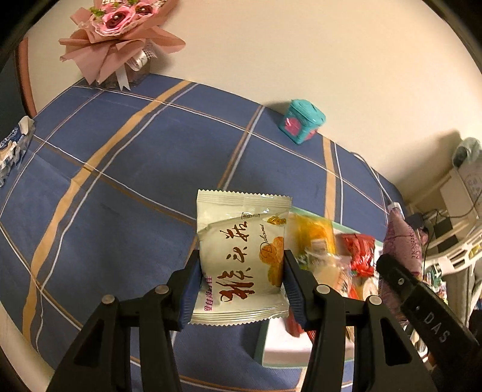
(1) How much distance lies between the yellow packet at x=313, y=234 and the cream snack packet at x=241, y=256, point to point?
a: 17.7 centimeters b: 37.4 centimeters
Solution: a
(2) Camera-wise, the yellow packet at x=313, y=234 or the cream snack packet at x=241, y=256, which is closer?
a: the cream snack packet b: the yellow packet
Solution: a
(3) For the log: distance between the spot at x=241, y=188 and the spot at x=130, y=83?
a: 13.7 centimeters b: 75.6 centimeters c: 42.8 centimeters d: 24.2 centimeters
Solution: c
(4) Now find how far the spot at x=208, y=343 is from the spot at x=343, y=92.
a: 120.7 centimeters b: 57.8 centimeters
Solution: b
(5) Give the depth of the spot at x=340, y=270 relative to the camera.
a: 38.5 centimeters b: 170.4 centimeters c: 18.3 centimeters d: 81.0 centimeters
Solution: c
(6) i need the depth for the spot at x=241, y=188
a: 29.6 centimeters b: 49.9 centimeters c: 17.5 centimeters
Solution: a
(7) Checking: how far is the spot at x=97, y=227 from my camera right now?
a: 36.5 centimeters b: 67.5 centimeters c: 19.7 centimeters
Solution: c
